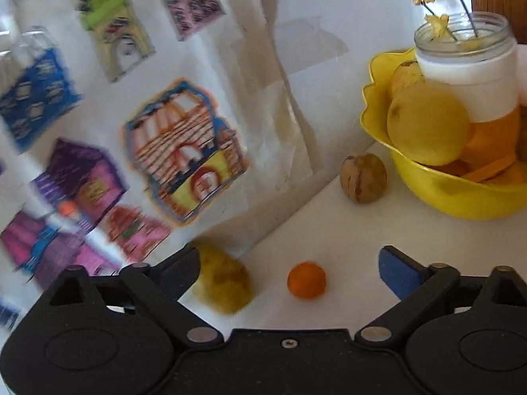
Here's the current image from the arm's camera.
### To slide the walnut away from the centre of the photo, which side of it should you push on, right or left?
left

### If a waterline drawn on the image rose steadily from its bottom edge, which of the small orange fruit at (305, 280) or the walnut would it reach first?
the small orange fruit

